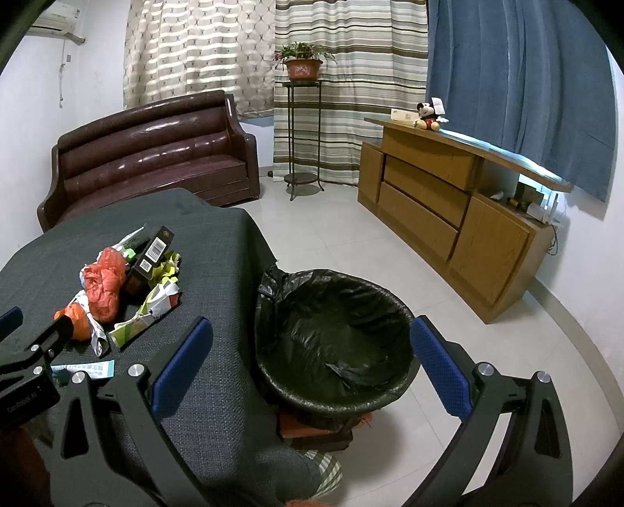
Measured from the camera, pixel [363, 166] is 1.62 meters away.
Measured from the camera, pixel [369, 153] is 1.49 meters away.
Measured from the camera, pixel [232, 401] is 0.14 meters away.
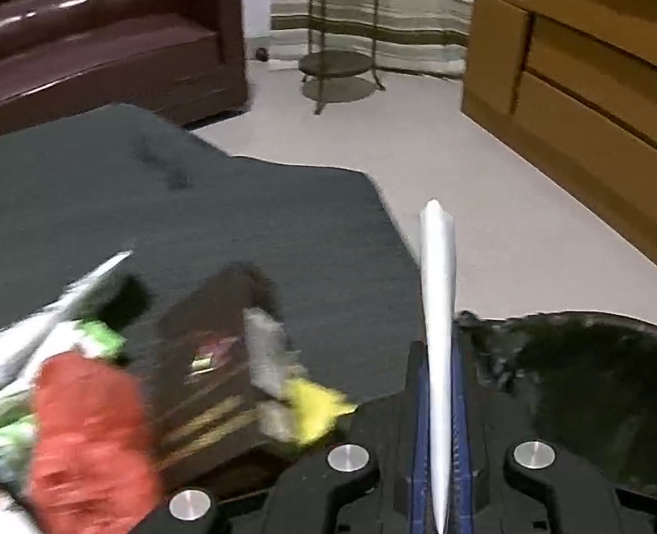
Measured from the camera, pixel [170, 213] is 0.32 meters away.
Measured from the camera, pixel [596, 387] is 0.36 meters away.
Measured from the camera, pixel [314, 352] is 0.23 meters away.
